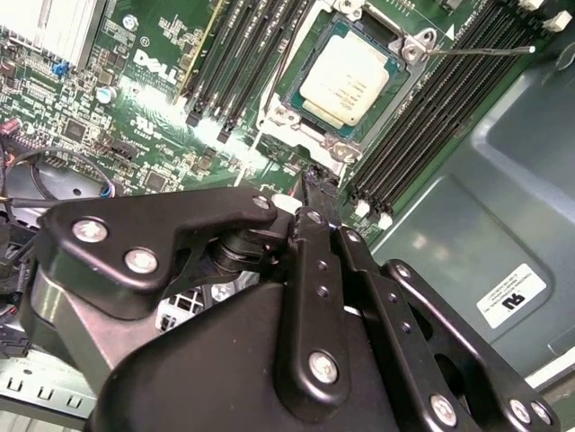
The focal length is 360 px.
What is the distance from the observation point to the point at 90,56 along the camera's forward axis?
0.205m

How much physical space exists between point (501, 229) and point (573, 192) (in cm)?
3.4

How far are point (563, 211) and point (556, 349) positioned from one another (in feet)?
0.202

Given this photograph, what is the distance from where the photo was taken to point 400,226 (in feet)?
0.852

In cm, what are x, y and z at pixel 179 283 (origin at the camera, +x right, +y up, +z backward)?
(-2.9, -1.9, -9.7)

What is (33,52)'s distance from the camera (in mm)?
204

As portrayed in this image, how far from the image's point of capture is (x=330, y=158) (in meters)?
0.230

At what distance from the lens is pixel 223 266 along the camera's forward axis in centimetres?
11.0

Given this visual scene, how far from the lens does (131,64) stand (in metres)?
0.208

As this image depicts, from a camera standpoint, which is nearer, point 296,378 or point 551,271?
point 296,378

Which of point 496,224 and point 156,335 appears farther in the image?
point 496,224

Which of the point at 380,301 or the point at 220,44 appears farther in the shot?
the point at 220,44

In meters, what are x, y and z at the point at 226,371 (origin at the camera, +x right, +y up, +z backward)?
(-0.010, -0.027, -0.061)

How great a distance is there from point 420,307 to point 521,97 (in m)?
0.178

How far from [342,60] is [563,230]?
0.139 meters

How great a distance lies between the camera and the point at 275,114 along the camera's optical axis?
21.8 cm

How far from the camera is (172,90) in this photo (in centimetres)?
21.6
